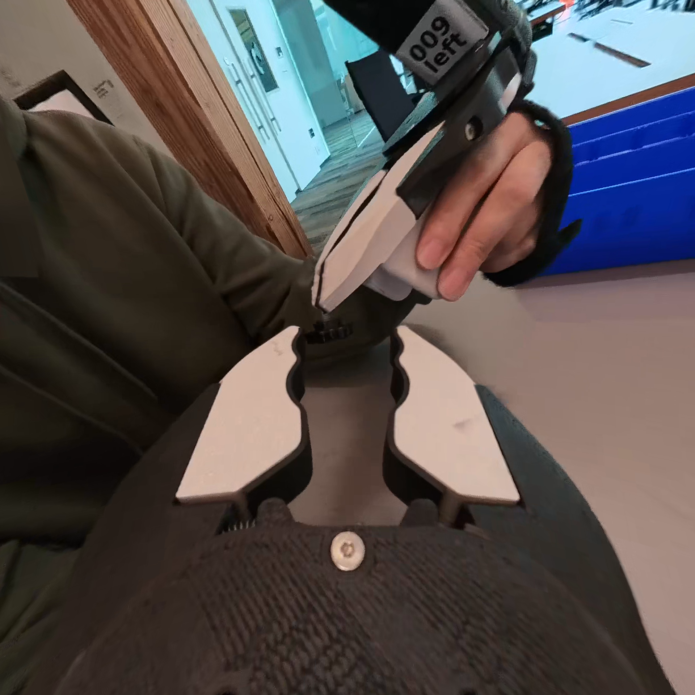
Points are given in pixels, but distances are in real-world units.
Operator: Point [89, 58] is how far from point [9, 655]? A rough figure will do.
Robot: Around 384 centimetres.
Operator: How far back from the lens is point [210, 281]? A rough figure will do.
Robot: Around 33 centimetres.
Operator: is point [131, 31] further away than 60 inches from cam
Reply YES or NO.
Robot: NO.
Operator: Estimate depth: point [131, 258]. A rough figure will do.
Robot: Around 28 centimetres.
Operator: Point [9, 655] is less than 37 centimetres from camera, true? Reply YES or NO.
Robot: YES.
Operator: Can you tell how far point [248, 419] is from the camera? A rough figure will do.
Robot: Around 8 centimetres.
